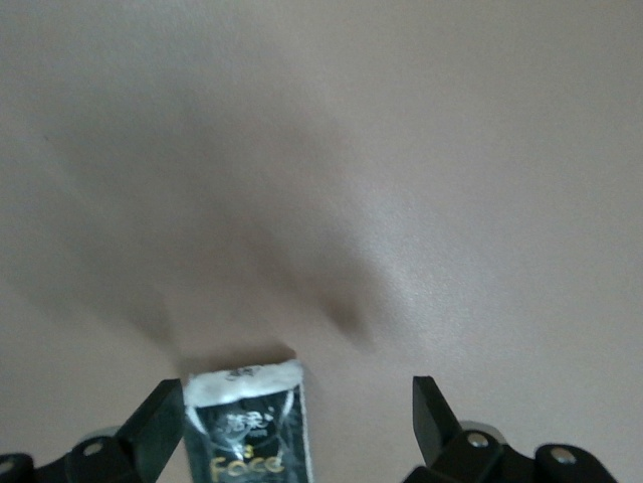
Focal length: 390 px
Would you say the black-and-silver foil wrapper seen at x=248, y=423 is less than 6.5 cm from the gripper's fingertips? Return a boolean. True
